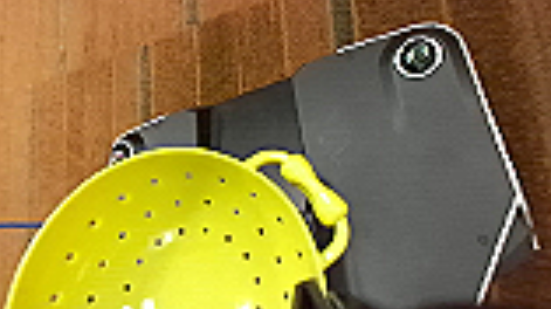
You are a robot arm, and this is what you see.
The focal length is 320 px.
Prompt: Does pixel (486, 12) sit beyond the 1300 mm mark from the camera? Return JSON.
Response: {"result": false}

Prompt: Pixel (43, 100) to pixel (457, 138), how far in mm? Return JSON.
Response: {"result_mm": 1363}

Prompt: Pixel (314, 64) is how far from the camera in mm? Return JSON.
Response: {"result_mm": 460}

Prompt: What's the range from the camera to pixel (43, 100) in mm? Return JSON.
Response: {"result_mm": 1179}

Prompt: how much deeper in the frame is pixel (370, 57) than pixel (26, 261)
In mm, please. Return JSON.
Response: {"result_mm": 313}

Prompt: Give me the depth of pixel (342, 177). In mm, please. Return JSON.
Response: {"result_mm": 432}

